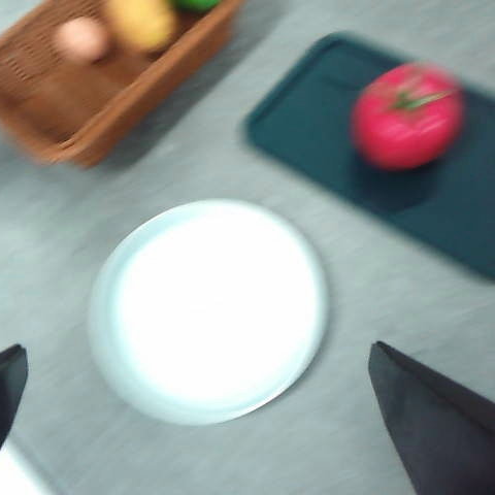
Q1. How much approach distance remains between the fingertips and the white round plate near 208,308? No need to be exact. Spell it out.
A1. Twenty-four centimetres

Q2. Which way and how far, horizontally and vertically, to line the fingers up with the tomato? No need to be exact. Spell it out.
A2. Sixteen centimetres to the right / four centimetres up

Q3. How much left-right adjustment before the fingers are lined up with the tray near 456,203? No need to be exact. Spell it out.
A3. Twenty-one centimetres to the right

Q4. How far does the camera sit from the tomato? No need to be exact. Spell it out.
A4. Thirty-five centimetres

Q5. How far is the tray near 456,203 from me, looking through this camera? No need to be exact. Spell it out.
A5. Thirty-eight centimetres

